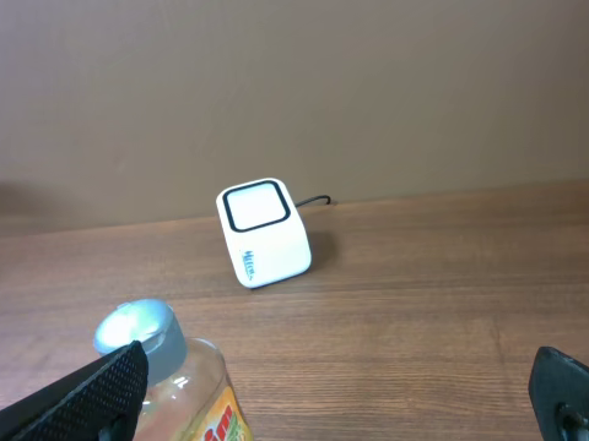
Prompt: Please estimate how far the silver cap lies ahead of the gripper tips along its pointing axis.
Response: 56 mm

Prompt: Can you tell how far the bottle is from the camera?
Response: 169 mm

Prompt: up/down in my cam frame to face the bottle
Response: Down

Prompt: Fingertips to the white scanner, what's the distance?
Response: 368 mm

